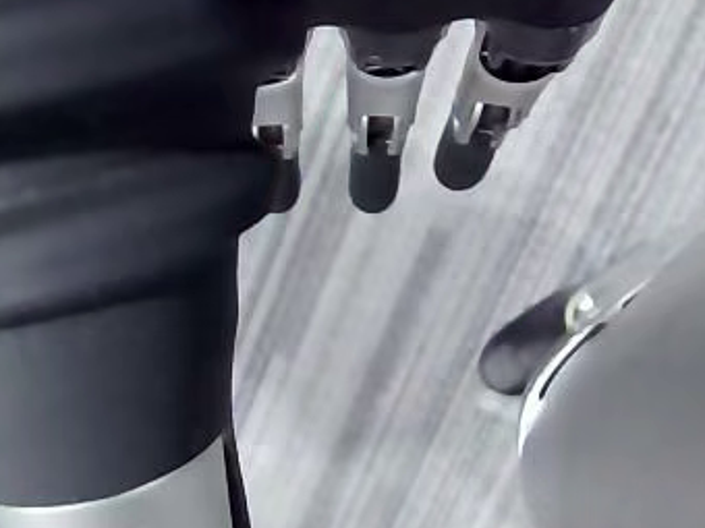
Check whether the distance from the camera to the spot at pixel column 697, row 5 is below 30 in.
yes
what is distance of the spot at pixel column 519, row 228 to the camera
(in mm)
Approximately 563 mm.
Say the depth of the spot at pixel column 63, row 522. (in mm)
That's 61 mm.
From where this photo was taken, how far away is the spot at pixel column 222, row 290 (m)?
Somewhere near 0.065 m.
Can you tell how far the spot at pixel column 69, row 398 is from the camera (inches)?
I'd say 2.3 in.
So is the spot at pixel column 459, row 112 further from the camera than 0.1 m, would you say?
yes
